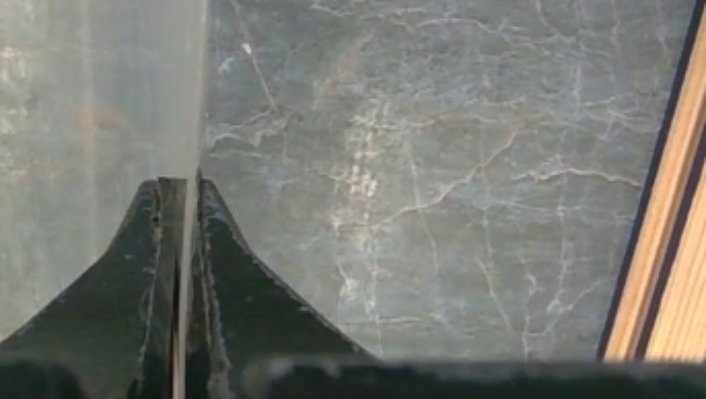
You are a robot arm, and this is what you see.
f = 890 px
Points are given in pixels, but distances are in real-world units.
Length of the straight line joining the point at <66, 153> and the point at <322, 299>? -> ~9.3 cm
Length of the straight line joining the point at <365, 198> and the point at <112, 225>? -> ~8.2 cm
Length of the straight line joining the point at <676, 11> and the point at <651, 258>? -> ~7.0 cm
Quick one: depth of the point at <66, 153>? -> ~27.2 cm
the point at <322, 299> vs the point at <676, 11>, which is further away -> The point at <322, 299>
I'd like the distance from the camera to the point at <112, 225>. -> ~28.3 cm
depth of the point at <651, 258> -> ~27.1 cm
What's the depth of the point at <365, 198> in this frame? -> ~27.3 cm
